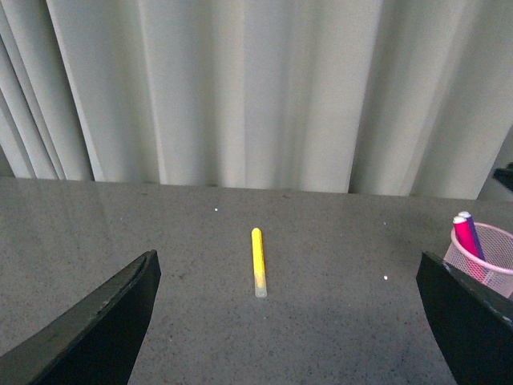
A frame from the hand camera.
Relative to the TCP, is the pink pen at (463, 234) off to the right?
Yes.
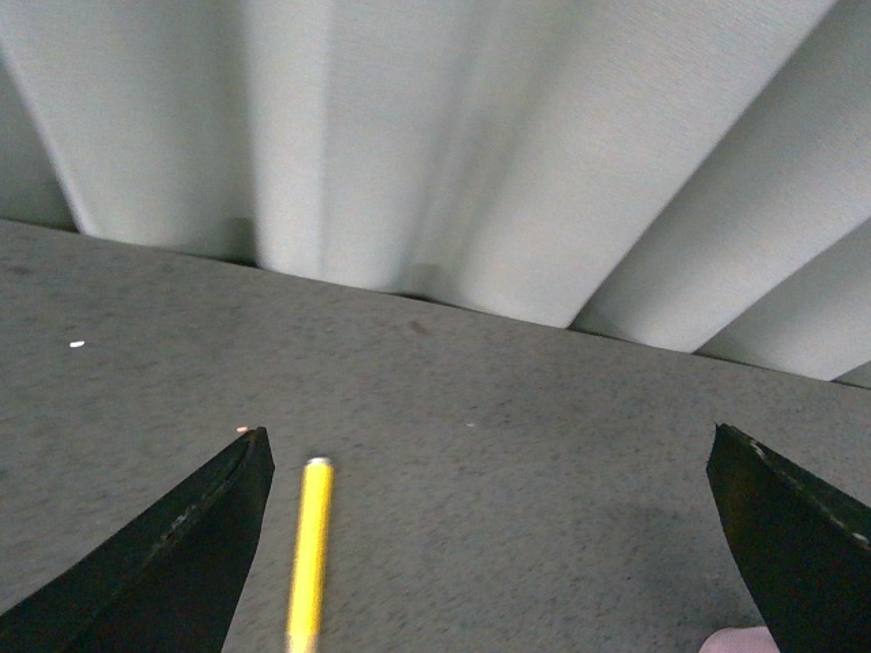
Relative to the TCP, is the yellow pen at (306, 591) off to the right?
No.
